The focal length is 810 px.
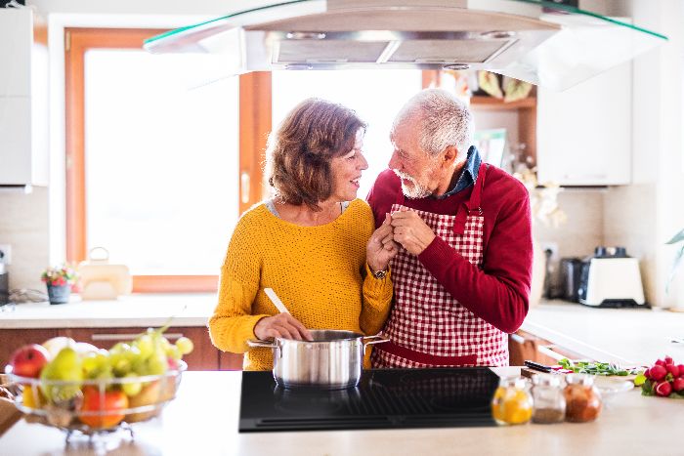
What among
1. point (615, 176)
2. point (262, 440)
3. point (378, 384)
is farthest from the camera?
point (615, 176)

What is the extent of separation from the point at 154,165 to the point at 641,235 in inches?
89.6

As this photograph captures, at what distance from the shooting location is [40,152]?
3473 mm

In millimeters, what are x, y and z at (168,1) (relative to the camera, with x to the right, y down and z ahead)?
(-768, -1004, 3572)

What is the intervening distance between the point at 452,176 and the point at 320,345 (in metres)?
0.70

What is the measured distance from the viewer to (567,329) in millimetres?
2871

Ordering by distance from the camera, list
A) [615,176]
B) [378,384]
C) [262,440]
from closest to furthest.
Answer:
[262,440], [378,384], [615,176]

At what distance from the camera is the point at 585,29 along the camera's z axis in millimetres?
1451

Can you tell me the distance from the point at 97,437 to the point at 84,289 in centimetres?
239

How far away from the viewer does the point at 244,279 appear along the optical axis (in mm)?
1933

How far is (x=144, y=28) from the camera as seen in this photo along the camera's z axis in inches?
151

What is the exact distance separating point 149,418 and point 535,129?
264 cm

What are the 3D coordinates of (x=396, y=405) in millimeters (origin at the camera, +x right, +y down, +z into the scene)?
(105, 343, 1557)

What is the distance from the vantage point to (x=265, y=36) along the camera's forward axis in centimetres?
151

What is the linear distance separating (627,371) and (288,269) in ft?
2.70

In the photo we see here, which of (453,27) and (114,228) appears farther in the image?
(114,228)

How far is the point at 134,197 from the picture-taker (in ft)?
12.9

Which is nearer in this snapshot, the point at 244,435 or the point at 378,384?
the point at 244,435

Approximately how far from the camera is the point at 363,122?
2.03 m

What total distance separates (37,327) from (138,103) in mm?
1283

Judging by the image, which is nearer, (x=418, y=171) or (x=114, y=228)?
(x=418, y=171)

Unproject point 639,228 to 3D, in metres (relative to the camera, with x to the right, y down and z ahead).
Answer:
(1.30, 0.00, 3.52)

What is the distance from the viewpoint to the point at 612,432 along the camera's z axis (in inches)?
55.4
